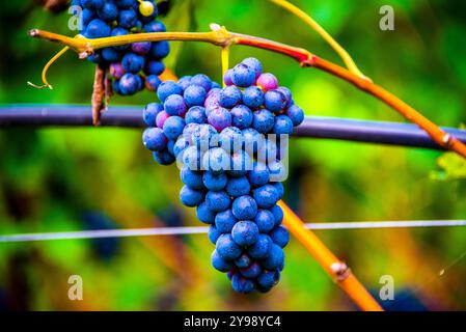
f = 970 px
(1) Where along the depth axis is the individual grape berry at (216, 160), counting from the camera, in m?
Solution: 0.52
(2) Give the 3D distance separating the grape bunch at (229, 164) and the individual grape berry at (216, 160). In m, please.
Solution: 0.01
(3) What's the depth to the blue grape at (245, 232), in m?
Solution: 0.53
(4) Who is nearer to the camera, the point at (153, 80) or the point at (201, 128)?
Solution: point at (201, 128)
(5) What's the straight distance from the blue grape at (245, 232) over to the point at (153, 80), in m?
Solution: 0.17
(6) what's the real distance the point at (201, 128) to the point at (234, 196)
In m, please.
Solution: 0.04
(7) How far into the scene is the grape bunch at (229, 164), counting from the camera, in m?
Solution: 0.53
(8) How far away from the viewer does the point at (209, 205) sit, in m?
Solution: 0.54
